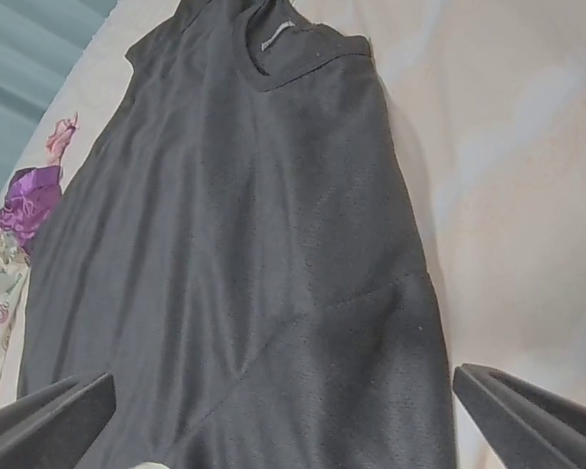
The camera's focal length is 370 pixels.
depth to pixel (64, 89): 109 centimeters
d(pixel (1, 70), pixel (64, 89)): 70 centimeters
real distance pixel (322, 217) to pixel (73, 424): 12 centimeters
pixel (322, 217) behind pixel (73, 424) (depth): 9 centimeters
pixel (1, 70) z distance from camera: 136 centimeters
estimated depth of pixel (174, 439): 20 centimeters
